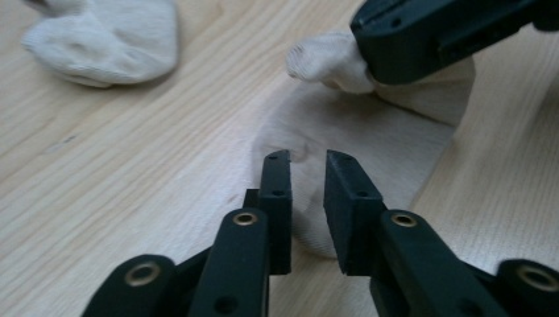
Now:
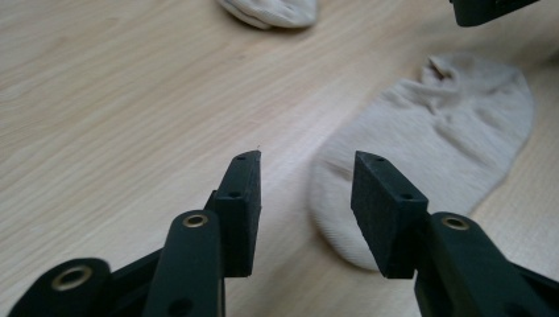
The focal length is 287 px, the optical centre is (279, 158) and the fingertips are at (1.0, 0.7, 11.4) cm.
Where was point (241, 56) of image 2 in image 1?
[69, 137]
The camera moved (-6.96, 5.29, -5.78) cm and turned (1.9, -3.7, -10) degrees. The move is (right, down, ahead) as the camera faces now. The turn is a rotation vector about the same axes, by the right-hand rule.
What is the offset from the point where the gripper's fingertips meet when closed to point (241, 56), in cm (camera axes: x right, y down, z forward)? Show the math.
Match in image 1: (69, 137)
Lens distortion: small
With the camera's turn undone = (69, 137) rotated by (-1.9, 3.7, 10) degrees = (102, 114)
Disparity in x = 102 − 241 = -139 px
Pixels from centre = 102 − 279 = -177 px
Depth = (focal length × move right − pixels from centre × move ahead) / disparity = (287 × (-6.96) − (-177) × (-5.78)) / (-139) = (-1997.52 − 1023.06) / (-139) = -3020.58 / (-139) = 21.7 cm
Right of the camera = (x − centre x) × depth / focal length = (241 − 279) × 21.7 / 287 = -2.9 cm
Down from the camera = (y − centre y) × depth / focal length = (56 − 158) × 21.7 / 287 = -7.7 cm
Offset = (right, down, depth) − fingertips = (-2.9, -7.7, 21.7) − (1.0, 0.7, 11.4) = (-3.9, -8.4, 10.3) cm
Is that point where the fingertips would close? no
